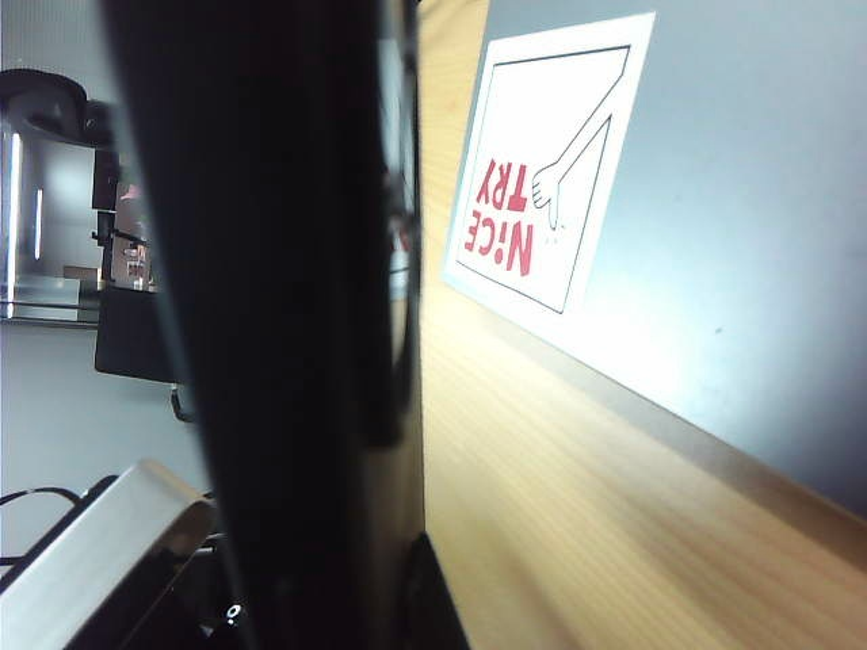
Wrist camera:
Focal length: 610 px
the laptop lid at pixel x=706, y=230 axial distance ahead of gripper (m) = 0.072
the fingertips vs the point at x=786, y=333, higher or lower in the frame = lower
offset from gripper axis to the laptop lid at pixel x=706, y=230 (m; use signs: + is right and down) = [+0.069, -0.025]
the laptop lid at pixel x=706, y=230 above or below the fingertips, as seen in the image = above
